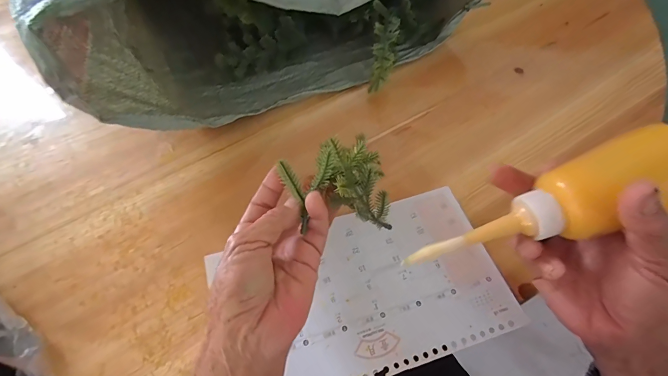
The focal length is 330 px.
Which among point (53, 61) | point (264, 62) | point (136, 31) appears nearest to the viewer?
point (53, 61)

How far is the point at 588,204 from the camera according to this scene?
0.623ft

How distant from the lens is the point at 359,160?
0.766 ft

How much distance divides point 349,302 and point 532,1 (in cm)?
51.6

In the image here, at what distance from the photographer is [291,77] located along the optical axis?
427 mm

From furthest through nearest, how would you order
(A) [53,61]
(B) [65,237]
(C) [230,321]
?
(B) [65,237], (A) [53,61], (C) [230,321]

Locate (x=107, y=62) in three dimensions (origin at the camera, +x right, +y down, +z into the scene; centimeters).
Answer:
(-24.2, -13.4, 35.0)

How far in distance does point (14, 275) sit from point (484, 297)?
423 millimetres

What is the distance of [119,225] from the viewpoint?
32.6 centimetres

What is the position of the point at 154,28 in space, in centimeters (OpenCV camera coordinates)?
(-25.0, -22.2, 45.8)

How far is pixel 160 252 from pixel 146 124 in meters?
0.129

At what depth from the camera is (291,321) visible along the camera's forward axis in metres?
0.205

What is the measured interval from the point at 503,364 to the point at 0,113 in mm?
1133

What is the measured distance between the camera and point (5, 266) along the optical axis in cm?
30.5

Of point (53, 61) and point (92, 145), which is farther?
point (92, 145)

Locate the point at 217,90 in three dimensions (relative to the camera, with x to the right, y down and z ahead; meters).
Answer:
(-0.145, -0.122, 0.411)

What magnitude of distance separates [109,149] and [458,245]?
1.244 ft

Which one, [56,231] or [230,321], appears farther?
[56,231]

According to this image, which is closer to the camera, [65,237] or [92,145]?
[65,237]

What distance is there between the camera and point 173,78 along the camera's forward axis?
1.359 feet

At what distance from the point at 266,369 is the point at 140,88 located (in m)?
0.328

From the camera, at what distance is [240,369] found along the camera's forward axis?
188mm

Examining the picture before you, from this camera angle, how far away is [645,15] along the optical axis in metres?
0.442
